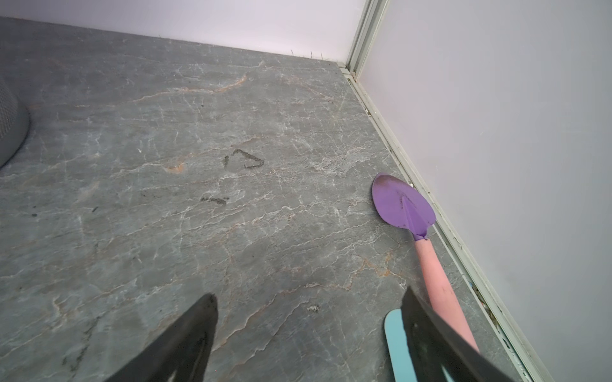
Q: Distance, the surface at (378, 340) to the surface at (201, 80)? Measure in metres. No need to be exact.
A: 0.41 metres
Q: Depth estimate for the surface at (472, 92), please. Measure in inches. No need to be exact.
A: 12 inches
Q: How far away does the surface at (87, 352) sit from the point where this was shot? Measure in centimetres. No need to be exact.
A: 15 centimetres
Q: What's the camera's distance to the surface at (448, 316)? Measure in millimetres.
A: 196 millimetres
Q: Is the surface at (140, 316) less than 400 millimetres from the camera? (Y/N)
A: Y
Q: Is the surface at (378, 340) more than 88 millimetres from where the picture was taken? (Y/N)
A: Y
